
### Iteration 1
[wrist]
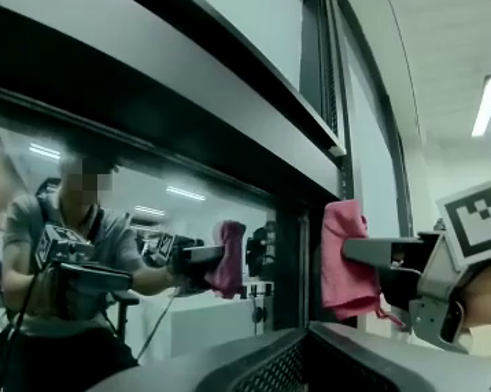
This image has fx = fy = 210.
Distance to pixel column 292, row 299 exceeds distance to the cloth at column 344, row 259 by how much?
~11.2 cm
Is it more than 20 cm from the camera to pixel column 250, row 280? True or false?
true
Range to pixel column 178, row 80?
~15.6 cm
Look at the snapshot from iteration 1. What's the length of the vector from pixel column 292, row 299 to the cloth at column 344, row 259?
~16.3 cm

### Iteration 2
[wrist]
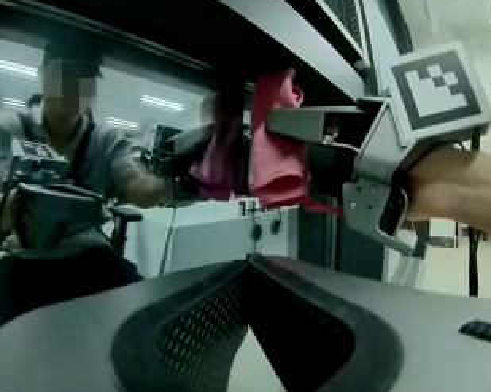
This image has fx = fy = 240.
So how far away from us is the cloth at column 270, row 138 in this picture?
~24.4 cm
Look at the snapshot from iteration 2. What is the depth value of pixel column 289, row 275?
~9.6 cm
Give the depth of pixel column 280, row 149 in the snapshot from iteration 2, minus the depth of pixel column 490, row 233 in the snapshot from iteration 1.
15.5 cm

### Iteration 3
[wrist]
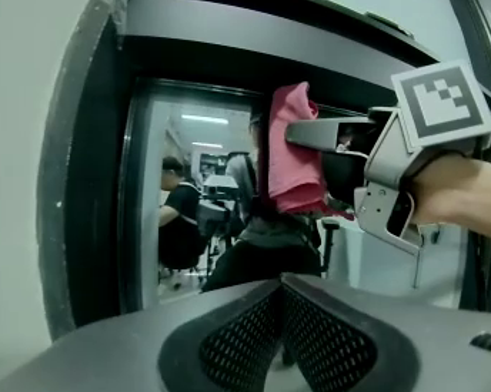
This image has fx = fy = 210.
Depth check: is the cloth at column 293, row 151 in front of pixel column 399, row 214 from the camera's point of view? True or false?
false

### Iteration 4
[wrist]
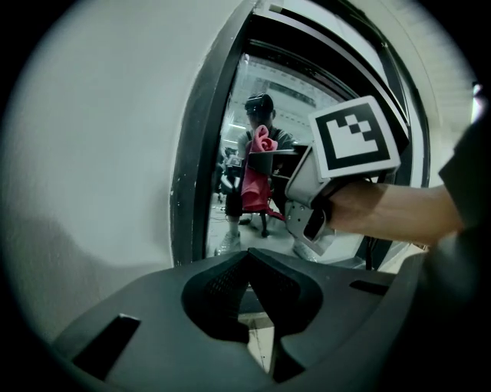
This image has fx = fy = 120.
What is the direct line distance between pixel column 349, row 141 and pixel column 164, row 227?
~23.1 cm
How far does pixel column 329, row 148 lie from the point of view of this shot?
~7.9 cm
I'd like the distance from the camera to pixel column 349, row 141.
~6.8 cm
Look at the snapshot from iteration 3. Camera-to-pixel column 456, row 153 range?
~13.0 cm
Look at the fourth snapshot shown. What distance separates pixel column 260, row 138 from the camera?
~18.8 cm
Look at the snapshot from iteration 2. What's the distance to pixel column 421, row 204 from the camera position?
~17.5 cm
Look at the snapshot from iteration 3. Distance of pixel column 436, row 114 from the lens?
~11.5 cm
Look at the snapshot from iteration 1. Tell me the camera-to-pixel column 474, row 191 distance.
~10.7 cm
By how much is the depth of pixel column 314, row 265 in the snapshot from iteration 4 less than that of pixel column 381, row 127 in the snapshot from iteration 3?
9.9 cm
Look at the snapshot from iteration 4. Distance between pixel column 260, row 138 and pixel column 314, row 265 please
~19.4 cm
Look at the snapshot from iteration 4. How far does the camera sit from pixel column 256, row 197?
~19.9 cm
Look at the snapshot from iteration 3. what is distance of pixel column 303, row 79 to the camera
~24.2 cm
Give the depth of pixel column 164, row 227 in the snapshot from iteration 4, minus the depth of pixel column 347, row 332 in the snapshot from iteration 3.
7.9 cm
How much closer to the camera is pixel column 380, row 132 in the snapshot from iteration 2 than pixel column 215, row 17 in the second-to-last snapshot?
3.7 cm
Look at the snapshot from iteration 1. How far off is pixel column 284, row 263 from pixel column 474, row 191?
~29.7 cm
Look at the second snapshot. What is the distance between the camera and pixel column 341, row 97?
~32.3 cm
